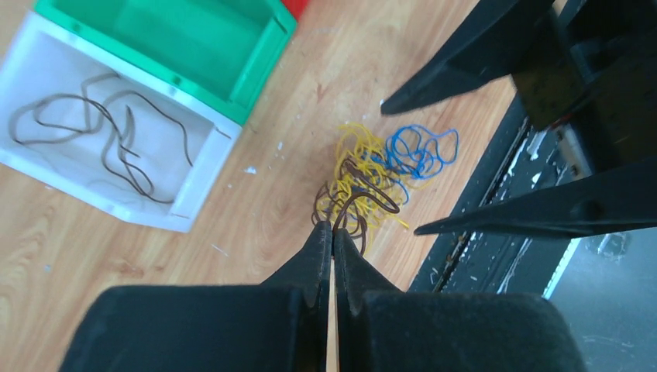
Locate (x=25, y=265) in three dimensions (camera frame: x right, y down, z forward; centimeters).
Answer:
(-32.0, 7.9, 34.3)

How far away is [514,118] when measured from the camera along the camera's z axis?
409 mm

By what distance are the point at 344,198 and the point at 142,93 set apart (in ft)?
0.783

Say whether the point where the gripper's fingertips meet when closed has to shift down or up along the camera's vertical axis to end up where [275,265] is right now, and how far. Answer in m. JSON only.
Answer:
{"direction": "down", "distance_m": 0.067}

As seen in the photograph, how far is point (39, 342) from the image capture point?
34.6 centimetres

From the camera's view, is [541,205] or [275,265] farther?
[275,265]

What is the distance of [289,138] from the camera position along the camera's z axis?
0.373 meters

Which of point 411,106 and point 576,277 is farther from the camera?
point 576,277

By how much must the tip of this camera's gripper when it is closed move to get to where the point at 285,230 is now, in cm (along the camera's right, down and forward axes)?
(-5.4, 2.7, 22.5)

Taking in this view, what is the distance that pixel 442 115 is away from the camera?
1.293 ft

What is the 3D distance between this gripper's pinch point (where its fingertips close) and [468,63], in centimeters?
10.7

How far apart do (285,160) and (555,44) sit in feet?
0.897

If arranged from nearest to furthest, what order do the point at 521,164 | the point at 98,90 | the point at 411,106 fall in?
the point at 411,106 < the point at 98,90 < the point at 521,164

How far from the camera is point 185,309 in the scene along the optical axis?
33 mm

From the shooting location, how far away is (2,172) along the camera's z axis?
0.338m

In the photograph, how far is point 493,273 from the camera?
0.405 m

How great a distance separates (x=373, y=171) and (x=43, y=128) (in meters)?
0.332

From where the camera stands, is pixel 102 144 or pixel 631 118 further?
pixel 102 144

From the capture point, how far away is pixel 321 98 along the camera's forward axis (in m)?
0.376

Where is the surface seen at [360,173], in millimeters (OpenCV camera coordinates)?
(30, -18, 381)

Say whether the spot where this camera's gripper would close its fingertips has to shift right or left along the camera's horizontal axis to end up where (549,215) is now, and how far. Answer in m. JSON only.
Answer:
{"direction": "right", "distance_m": 0.085}

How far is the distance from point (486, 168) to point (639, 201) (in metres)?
0.313

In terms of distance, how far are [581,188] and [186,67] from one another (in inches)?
14.35

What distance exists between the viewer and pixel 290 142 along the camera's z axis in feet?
1.224

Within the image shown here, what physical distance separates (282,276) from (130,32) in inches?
14.88

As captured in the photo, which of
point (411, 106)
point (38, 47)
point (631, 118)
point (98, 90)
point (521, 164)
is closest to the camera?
point (631, 118)

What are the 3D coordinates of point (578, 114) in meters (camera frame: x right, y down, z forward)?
(0.118, -0.036, 0.160)
